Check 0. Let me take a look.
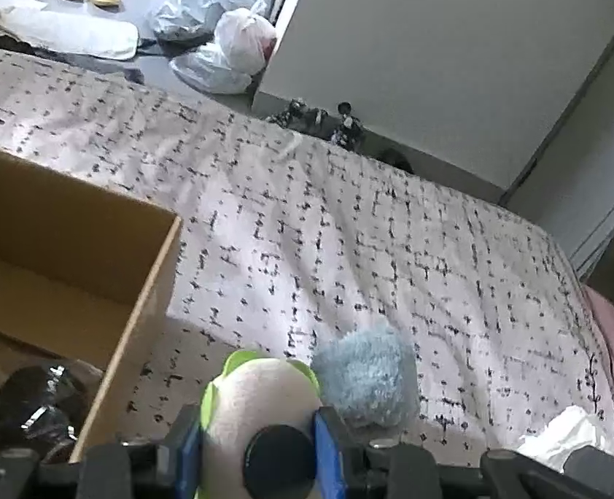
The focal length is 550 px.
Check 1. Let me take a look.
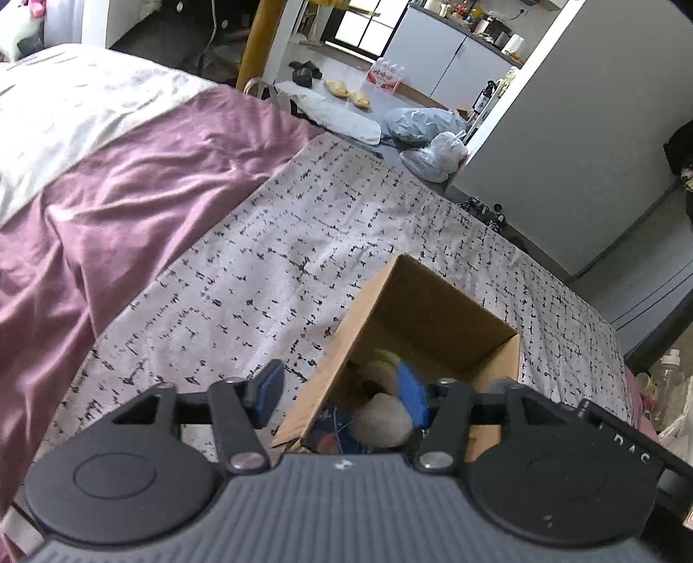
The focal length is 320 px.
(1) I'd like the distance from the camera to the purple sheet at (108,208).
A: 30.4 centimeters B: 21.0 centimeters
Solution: A: 30.4 centimeters
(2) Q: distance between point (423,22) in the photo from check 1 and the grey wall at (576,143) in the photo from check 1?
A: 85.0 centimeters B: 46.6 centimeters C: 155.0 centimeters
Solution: C: 155.0 centimeters
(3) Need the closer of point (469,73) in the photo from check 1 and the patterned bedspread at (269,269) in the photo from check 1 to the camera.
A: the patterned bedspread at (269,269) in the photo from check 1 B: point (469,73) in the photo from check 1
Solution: A: the patterned bedspread at (269,269) in the photo from check 1
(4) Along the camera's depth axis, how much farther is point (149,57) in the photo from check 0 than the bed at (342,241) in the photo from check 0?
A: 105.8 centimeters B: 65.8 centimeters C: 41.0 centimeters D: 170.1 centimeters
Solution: A: 105.8 centimeters
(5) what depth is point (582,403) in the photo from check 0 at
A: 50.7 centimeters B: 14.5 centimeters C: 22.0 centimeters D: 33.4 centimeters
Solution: A: 50.7 centimeters
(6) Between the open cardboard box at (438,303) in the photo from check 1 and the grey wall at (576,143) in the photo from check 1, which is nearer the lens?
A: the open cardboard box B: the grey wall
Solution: A: the open cardboard box
